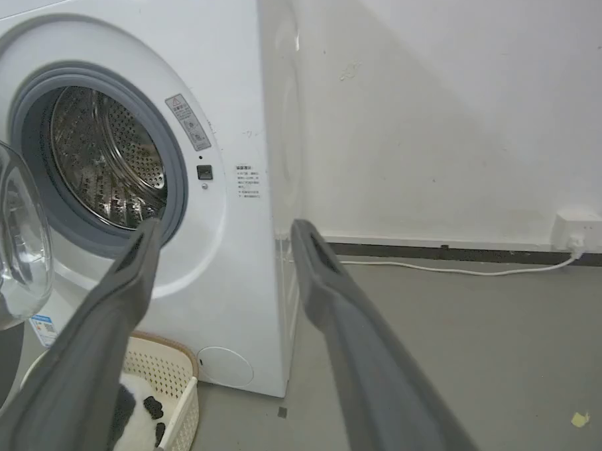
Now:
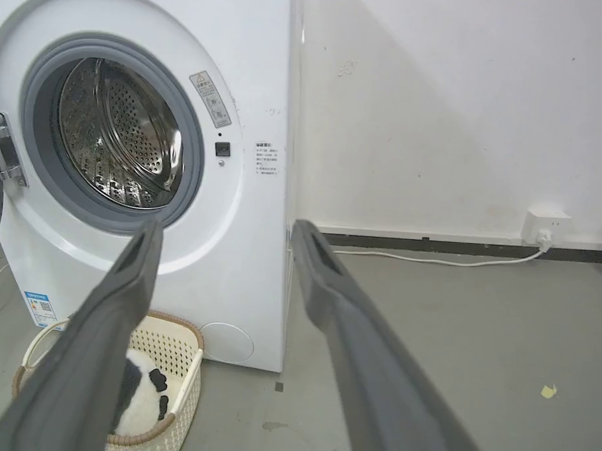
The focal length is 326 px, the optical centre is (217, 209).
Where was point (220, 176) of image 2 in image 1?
[204, 199]
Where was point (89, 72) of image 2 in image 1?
[78, 96]
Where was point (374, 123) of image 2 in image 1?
[381, 127]
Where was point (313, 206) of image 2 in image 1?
[320, 216]
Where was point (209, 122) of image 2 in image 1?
[188, 145]
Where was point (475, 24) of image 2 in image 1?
[486, 16]
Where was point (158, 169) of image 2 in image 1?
[160, 184]
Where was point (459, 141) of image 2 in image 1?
[475, 142]
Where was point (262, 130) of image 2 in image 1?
[241, 153]
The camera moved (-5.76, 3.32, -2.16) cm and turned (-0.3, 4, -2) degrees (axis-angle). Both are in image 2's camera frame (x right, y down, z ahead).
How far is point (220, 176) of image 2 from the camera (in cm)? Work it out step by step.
In image 1: (204, 199)
Lens distortion: small
Corrected for the turn = (204, 199) rotated by (0.3, -4, 2) degrees = (181, 196)
Disparity in x = 181 − 220 = -39 px
Pixels from centre = 181 − 217 = -36 px
Depth = (focal length × move right − pixels from centre × move ahead) / disparity = (326 × (-5.76) − (-36) × (-2.16)) / (-39) = (-1877.76 − 77.76) / (-39) = -1955.52 / (-39) = 50.1 cm
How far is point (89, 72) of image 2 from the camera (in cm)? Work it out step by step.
In image 1: (78, 96)
Lens distortion: small
Corrected for the turn = (78, 96) rotated by (0.3, -4, 2) degrees = (54, 85)
Disparity in x = 54 − 89 = -35 px
Pixels from centre = 54 − 217 = -163 px
Depth = (focal length × move right − pixels from centre × move ahead) / disparity = (326 × (-5.76) − (-163) × (-2.16)) / (-35) = (-1877.76 − 352.08) / (-35) = -2229.84 / (-35) = 63.7 cm
